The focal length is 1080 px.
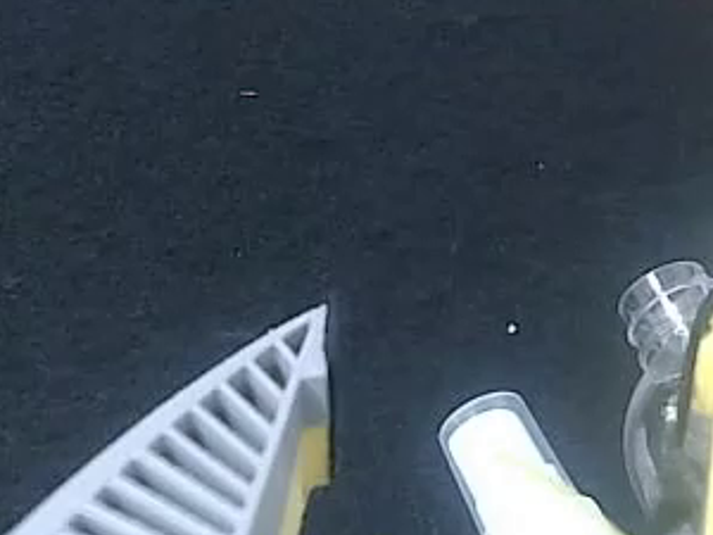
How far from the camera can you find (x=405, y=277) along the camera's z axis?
0.231 m

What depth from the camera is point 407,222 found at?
9.48 inches

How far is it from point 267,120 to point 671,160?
97 millimetres

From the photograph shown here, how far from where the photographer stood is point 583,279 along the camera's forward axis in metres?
0.227

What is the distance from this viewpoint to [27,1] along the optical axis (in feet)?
0.985

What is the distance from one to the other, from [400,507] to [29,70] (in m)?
0.155

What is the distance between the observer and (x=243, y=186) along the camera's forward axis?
251mm

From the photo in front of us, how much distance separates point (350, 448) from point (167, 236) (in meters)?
0.068

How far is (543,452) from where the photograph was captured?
0.624 ft

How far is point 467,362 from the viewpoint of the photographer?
0.713 feet

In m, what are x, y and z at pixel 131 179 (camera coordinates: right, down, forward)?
(-0.052, -0.021, 0.255)

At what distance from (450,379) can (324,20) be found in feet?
0.378

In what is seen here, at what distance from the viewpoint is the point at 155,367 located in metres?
0.223

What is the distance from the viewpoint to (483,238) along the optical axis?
236 mm

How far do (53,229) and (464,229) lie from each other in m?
0.092

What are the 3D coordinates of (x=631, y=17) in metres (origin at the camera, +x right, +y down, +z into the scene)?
(0.072, -0.066, 0.277)

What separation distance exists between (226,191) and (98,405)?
57 millimetres

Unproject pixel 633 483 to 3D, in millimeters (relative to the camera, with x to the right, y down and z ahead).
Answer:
(50, 39, 195)
